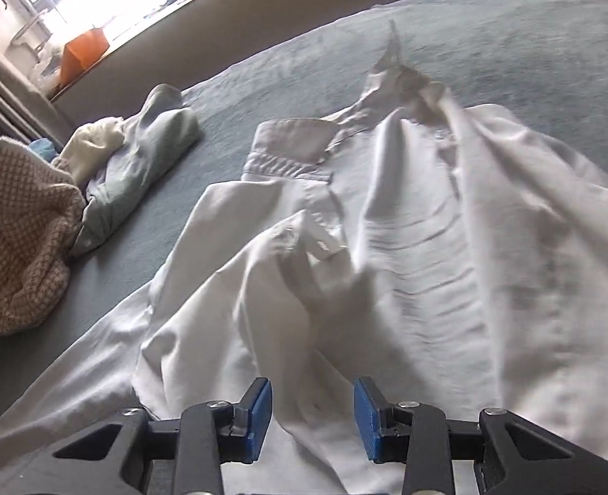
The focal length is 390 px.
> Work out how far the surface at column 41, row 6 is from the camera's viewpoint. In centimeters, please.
160.6
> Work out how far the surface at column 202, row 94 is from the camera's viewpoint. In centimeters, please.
75.7
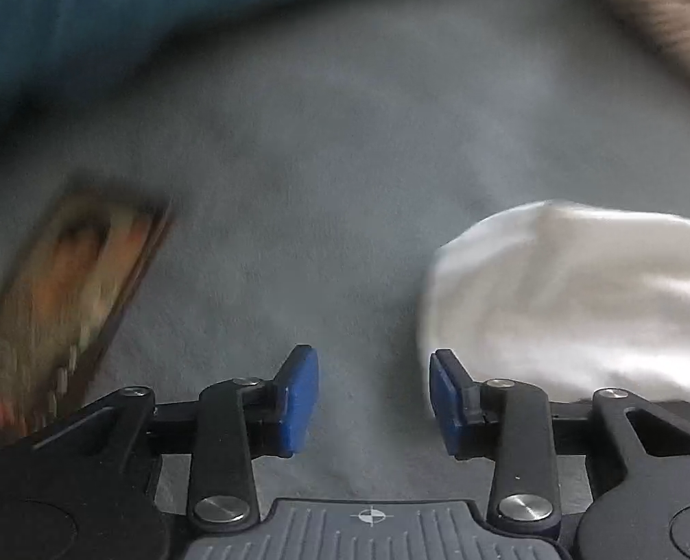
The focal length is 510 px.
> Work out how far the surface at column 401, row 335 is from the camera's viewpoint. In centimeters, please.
22.9
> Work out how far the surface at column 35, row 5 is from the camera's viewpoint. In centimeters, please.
21.7
